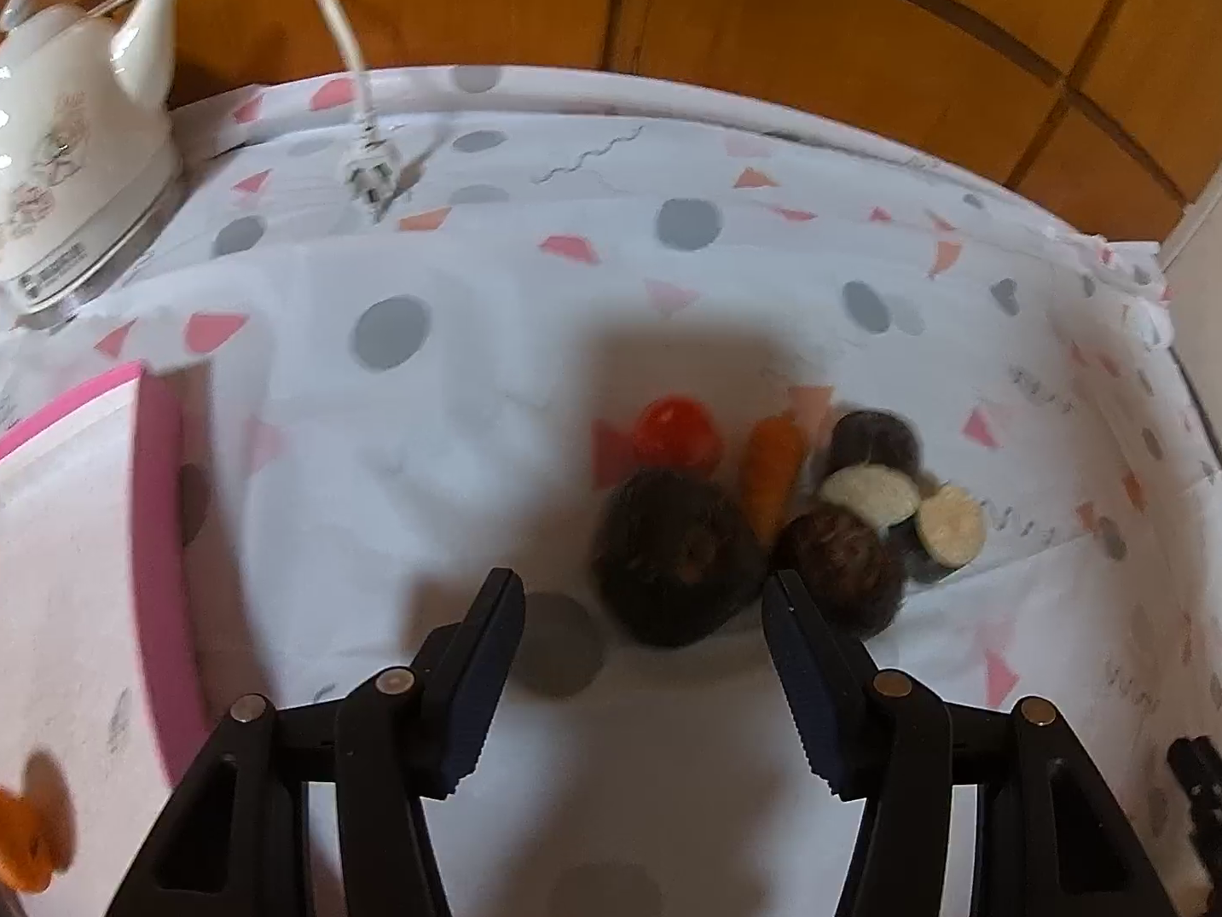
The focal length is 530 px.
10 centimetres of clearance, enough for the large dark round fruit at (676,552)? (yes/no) Yes
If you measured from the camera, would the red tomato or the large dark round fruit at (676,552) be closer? large dark round fruit
